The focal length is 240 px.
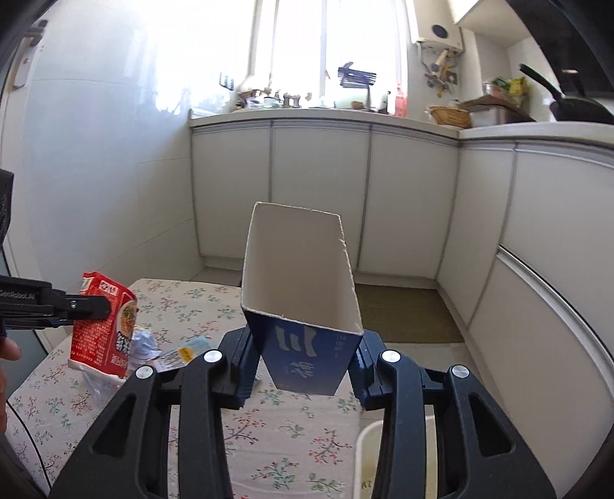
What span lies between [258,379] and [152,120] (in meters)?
0.910

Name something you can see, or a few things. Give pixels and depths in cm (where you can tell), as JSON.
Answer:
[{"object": "white container", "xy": [368, 433], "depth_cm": 23.9}, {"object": "open blue carton", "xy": [302, 299]}]

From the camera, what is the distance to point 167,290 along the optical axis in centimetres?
51.6

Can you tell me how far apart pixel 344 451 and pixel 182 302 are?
43.8cm

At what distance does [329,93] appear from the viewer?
127.5 cm

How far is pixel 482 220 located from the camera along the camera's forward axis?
62.6cm

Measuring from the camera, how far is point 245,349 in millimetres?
81

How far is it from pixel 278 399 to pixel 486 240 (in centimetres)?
74.9

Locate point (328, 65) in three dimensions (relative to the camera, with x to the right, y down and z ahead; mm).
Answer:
(175, -1274, 1224)

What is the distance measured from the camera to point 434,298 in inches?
38.34

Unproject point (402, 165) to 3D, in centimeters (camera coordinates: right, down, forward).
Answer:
(39.9, -35.1, 83.7)

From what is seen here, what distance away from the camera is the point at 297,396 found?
304 millimetres

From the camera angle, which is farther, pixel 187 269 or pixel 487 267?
pixel 187 269

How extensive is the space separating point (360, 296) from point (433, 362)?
44.4 cm

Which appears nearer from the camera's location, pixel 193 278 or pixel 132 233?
pixel 132 233

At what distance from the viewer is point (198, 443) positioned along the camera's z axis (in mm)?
39

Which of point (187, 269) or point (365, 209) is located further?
point (187, 269)

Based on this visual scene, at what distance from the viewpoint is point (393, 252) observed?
98.5 cm
